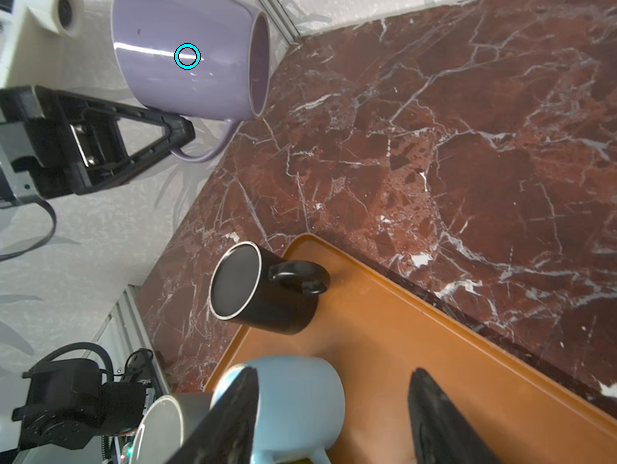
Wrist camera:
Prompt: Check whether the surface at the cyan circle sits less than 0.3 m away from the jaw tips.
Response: Yes.

